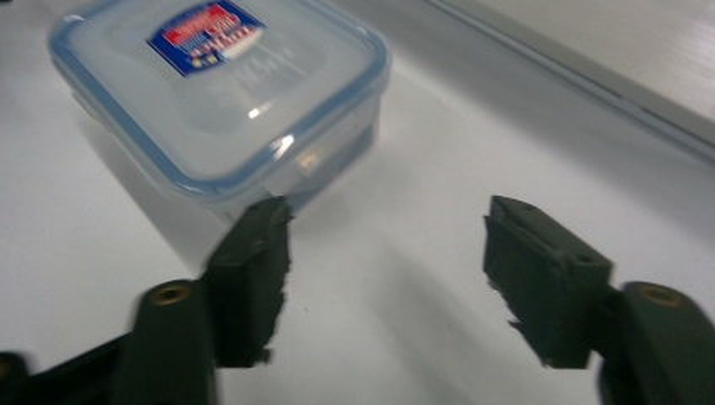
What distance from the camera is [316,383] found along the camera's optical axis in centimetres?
12.8

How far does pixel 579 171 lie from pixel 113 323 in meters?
0.205

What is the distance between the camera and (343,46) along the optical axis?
131 mm

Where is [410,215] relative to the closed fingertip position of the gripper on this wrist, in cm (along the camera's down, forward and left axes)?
(-0.3, 4.5, -1.4)

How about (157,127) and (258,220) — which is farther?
(157,127)

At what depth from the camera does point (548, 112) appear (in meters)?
0.179

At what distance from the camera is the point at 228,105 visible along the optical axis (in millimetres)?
121

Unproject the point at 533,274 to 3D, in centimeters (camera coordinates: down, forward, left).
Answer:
(1.5, 7.9, -3.9)

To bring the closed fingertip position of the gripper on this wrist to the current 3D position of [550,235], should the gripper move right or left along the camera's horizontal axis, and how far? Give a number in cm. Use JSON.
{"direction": "right", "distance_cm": 3.3}

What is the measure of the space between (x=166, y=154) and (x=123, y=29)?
6.7 centimetres

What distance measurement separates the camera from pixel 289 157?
115 millimetres

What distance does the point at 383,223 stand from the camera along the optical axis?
0.156 meters

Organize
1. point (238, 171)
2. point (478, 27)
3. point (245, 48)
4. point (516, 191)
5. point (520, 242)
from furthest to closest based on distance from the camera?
1. point (478, 27)
2. point (516, 191)
3. point (245, 48)
4. point (238, 171)
5. point (520, 242)

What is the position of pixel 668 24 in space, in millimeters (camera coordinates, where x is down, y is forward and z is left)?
(-89, 181, -155)

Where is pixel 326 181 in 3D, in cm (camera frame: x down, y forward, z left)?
(-1.0, 16.5, 1.3)

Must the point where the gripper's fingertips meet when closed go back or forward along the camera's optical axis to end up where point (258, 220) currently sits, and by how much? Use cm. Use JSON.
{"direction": "back", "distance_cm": 2.7}

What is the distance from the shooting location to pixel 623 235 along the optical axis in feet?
0.483

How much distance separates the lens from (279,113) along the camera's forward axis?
0.119 m

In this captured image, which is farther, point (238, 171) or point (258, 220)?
point (238, 171)

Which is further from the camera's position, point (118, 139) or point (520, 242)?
point (118, 139)

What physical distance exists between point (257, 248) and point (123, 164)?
5.73 inches

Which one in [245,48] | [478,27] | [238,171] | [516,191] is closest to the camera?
[238,171]

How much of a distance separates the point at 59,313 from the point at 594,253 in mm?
185

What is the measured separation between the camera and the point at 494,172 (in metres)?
0.165

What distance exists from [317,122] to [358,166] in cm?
5.7

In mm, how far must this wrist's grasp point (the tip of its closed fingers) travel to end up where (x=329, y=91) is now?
50

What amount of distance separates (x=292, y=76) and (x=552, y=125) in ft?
0.415
